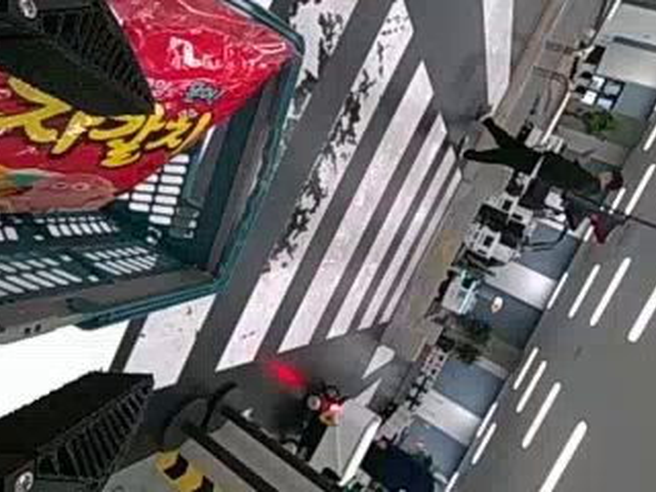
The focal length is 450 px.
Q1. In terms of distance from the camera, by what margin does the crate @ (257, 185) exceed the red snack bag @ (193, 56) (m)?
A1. ~0.09 meters

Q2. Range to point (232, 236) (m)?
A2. ~0.34 meters

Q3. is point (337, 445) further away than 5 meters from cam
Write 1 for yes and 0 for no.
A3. 0

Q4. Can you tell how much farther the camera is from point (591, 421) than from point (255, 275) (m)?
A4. ~2.88 meters

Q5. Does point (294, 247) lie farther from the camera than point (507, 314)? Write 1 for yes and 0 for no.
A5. 0

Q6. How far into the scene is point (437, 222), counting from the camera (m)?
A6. ~6.09 meters

